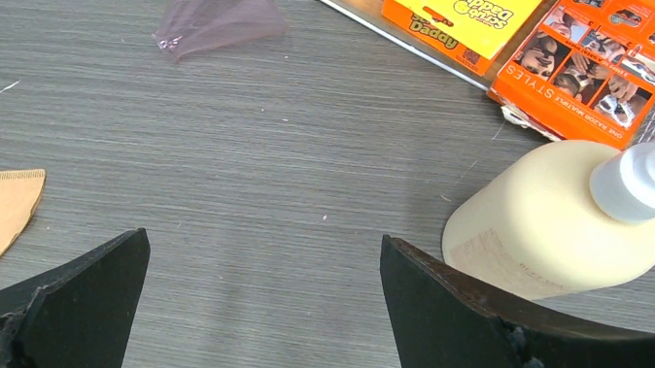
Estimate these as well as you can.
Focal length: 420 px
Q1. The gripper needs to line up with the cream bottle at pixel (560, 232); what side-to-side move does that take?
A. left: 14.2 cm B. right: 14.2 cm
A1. B.

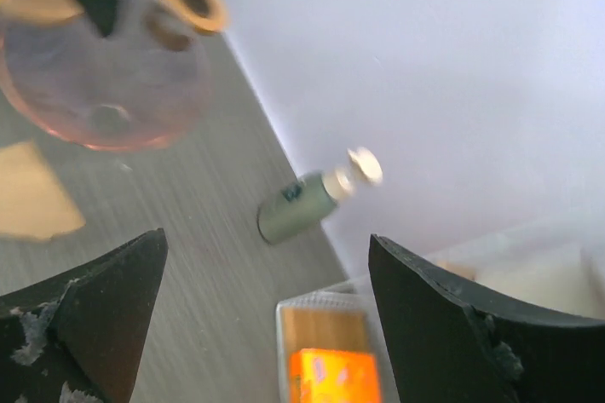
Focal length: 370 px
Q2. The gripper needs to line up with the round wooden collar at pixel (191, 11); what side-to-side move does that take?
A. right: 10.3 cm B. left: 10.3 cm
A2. B.

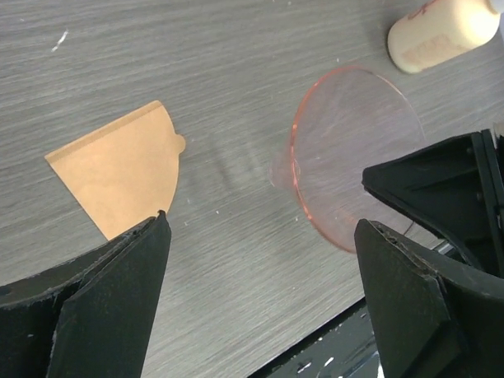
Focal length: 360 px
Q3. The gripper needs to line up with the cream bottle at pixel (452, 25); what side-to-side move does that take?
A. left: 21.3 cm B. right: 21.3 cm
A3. B.

